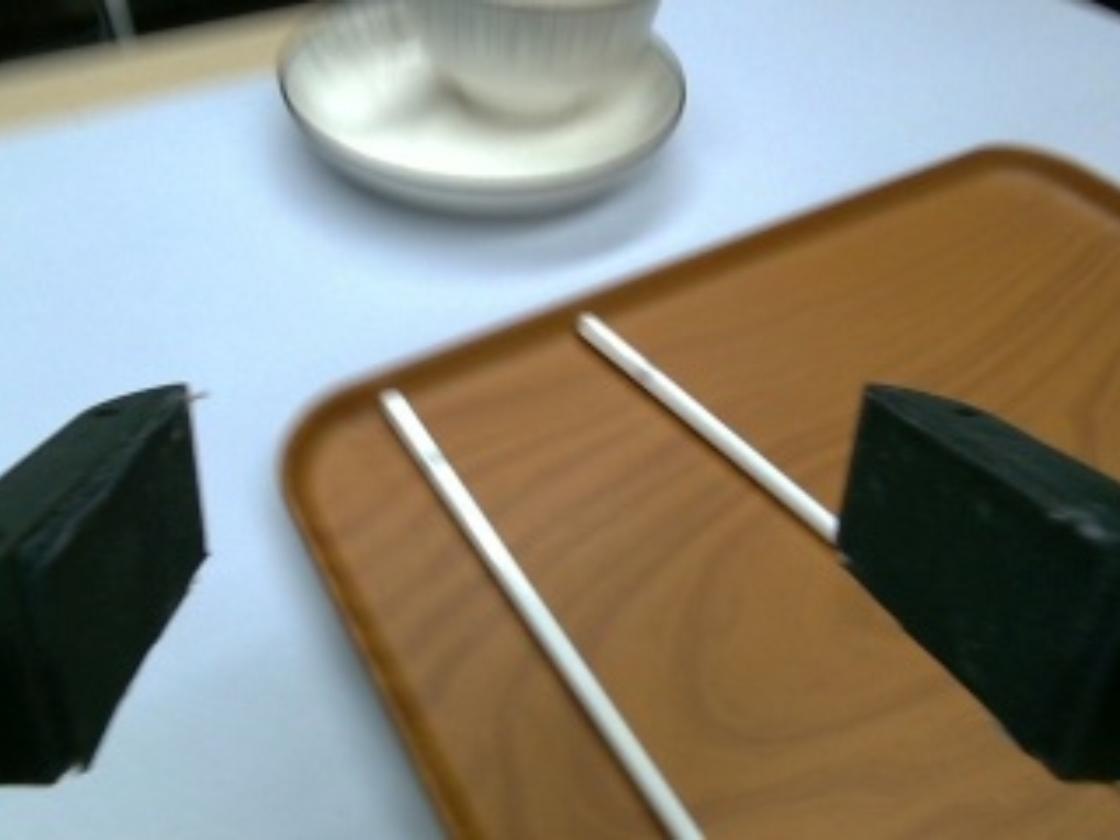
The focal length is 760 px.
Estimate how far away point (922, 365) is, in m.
0.274
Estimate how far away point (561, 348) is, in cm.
27.0
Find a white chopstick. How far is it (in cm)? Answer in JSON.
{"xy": [600, 708], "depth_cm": 19.2}
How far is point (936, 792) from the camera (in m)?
0.184
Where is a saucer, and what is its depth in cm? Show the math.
Pixel: (446, 155)
Opposite edges: (281, 84), (662, 142)
Apparent size = √((662 - 281)² + (142 - 84)²) = 385 px
Physical size ≈ 16.4 cm
Distance from the camera = focal length × physical size / apparent size = 760 × 16.4 / 385 = 32.4 cm
